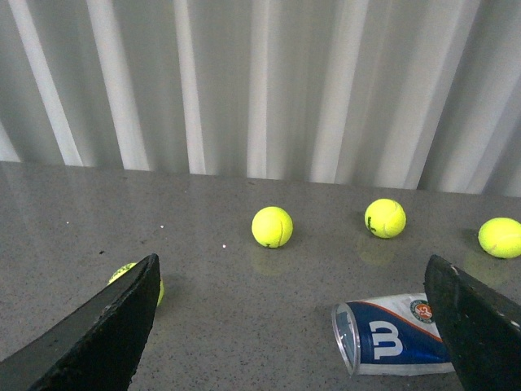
Query: fingertips—the can near x=391, y=337 distance (metres)?
Result: 0.296 metres
